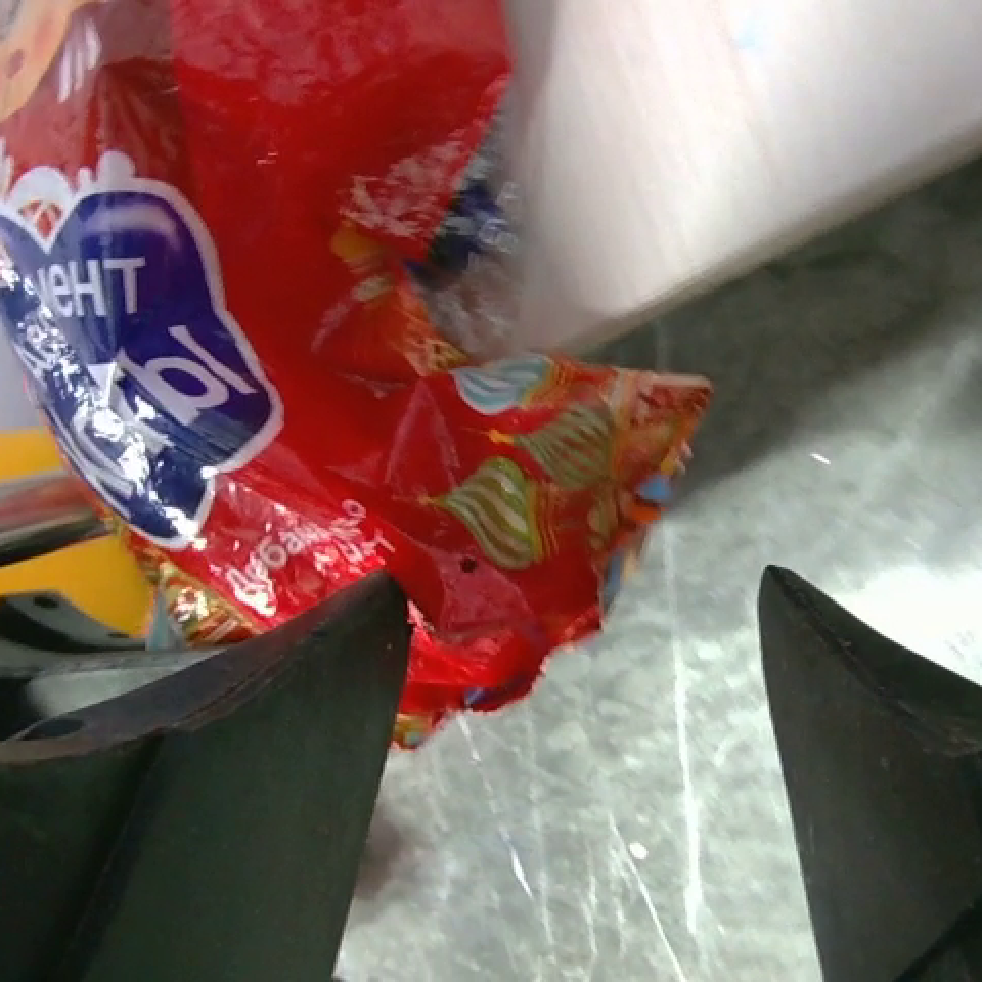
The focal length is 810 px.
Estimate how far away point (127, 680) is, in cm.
21.6
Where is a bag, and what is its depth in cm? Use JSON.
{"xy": [291, 309], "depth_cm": 13.6}
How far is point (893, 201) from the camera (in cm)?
17.1
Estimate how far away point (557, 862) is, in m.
0.329
